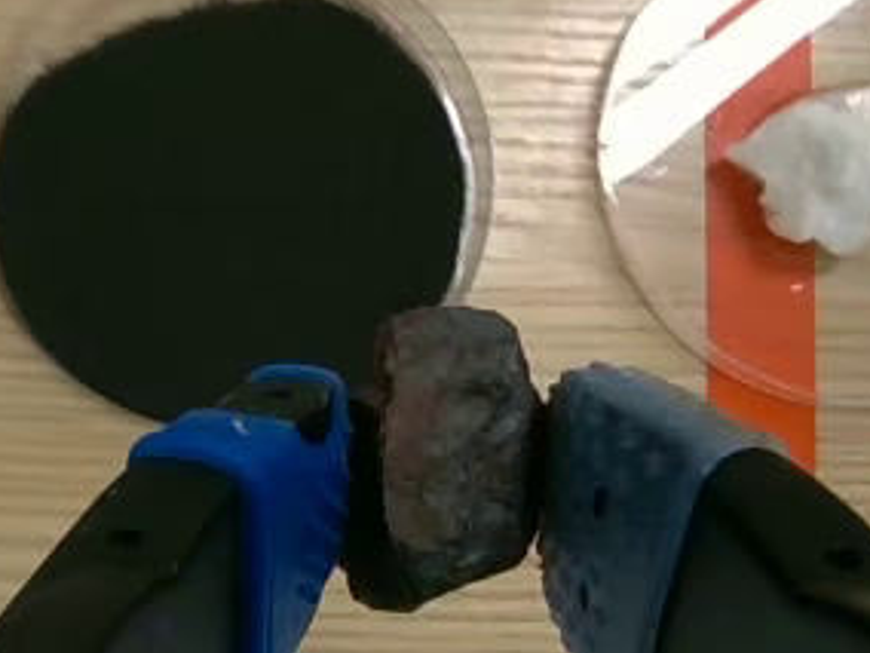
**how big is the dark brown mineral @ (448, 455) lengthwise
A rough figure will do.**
around 3 cm

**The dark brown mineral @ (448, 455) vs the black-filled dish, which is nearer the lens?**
The dark brown mineral sits closer.

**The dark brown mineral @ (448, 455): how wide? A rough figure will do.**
2 cm

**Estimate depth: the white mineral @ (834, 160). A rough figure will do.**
20 cm, roughly.

